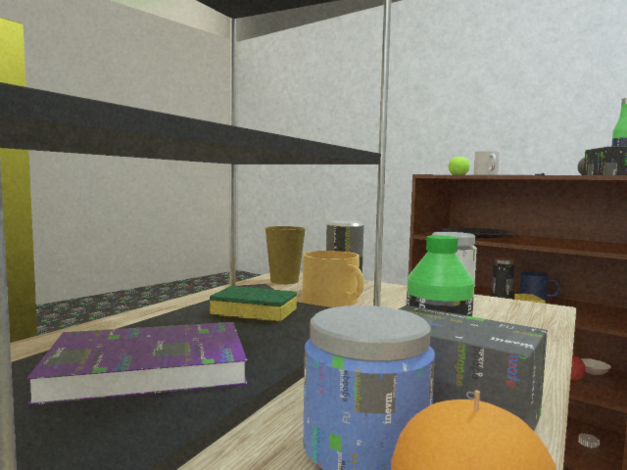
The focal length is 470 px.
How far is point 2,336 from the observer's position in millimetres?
202

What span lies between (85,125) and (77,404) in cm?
24.1

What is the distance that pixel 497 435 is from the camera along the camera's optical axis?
0.730 feet

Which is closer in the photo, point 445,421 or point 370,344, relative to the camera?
point 445,421

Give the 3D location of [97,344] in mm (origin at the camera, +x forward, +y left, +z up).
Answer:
(443, 203, -103)

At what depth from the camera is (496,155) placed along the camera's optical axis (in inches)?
59.95

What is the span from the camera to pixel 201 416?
355 mm

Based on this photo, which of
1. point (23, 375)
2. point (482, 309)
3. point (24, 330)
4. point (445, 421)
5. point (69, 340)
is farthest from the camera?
point (24, 330)

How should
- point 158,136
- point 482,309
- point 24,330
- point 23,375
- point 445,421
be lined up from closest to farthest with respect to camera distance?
point 445,421, point 158,136, point 23,375, point 482,309, point 24,330

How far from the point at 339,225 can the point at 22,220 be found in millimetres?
1414

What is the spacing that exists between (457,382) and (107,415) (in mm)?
264

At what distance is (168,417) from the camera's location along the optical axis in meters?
0.352

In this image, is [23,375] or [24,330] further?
[24,330]

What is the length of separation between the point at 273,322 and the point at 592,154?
1177mm

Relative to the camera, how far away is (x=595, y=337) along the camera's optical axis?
155.4cm

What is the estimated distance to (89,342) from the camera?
17.63 inches

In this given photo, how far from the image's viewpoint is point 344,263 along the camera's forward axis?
72.2 centimetres

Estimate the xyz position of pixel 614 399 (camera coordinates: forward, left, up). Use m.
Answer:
(1.312, -0.839, -0.457)

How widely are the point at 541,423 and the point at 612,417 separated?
1471mm

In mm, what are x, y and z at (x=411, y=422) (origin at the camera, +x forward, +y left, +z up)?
(252, -53, -100)

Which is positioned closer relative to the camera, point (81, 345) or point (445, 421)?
point (445, 421)

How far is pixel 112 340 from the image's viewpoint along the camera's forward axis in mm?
454

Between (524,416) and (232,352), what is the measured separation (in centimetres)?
24.4
